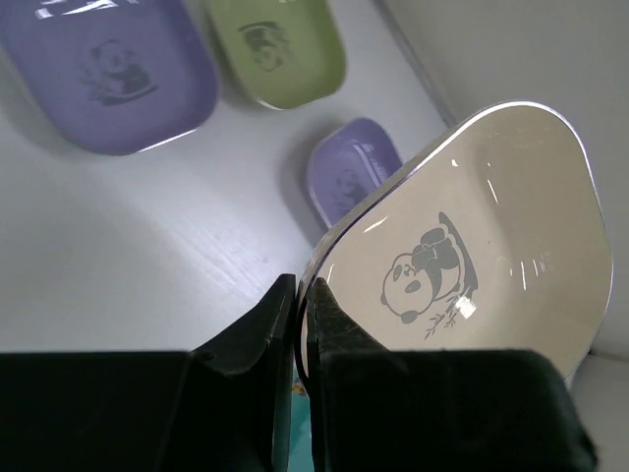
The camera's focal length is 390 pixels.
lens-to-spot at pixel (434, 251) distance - 162 mm.
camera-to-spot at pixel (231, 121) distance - 377 mm.
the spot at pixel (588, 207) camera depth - 170 mm.
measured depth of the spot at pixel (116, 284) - 314 mm.
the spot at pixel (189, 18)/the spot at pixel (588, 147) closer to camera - The spot at pixel (189, 18).
